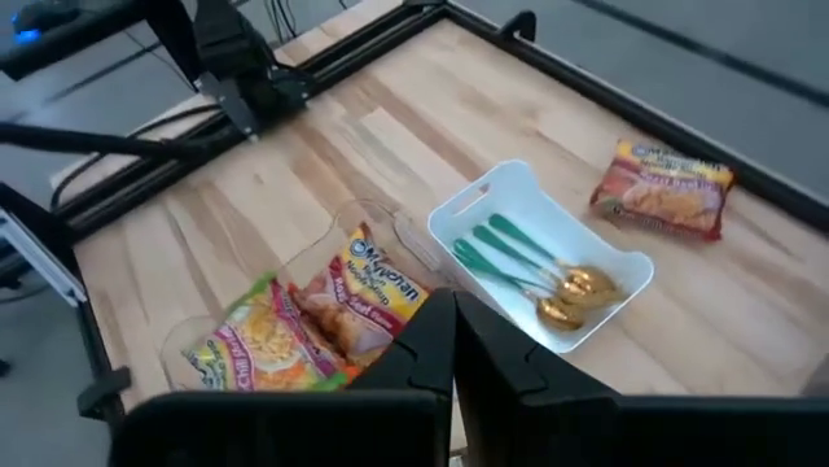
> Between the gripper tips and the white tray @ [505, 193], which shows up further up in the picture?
In the picture, the white tray @ [505, 193] appears further up.
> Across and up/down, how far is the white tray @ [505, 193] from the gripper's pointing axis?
You'd move 0.098 m right and 0.076 m down.
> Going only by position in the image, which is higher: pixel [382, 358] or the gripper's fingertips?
The gripper's fingertips are higher in the image.
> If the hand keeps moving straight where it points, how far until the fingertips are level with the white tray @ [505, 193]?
0.398 m from the fingertips.
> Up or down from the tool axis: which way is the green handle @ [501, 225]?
Shift down.
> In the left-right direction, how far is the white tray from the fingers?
Close to 0.098 m right.
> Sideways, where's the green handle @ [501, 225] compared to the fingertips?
Something like 0.096 m right.
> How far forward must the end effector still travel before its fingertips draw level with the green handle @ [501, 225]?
Still 0.398 m.
